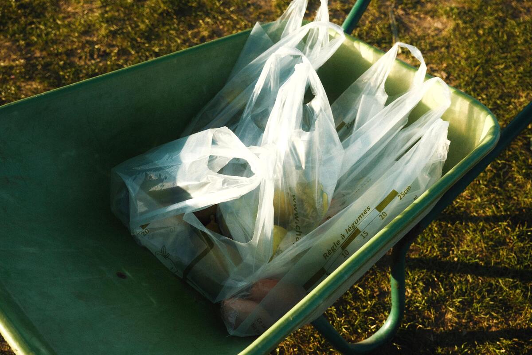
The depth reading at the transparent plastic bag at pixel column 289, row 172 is 1.24 meters.
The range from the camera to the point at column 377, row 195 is 1.23 meters.
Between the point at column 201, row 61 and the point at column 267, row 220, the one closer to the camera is the point at column 267, row 220.
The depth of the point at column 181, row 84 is 1.39 meters.
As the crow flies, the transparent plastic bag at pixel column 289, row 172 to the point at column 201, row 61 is 0.32 meters.
